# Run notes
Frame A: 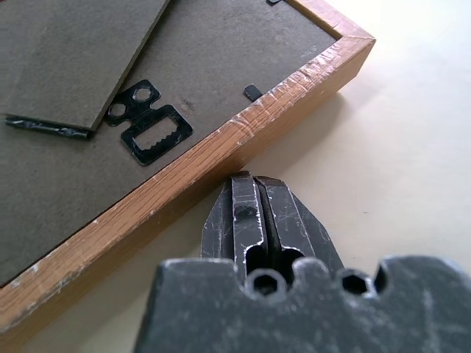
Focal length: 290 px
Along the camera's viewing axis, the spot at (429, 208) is 110 mm out.
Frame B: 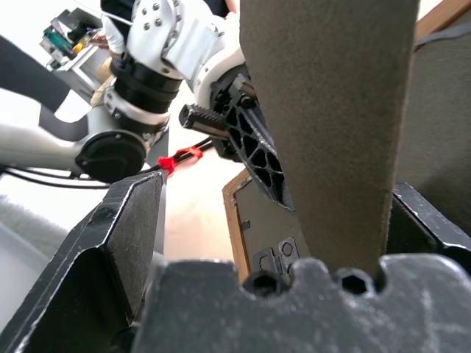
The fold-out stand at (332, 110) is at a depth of 62 mm.
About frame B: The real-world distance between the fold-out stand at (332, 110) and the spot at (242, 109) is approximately 83 mm.
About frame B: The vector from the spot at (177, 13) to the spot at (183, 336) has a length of 204 mm.
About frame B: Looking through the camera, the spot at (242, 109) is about 141 mm away.
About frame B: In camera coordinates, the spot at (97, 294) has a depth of 61 mm.
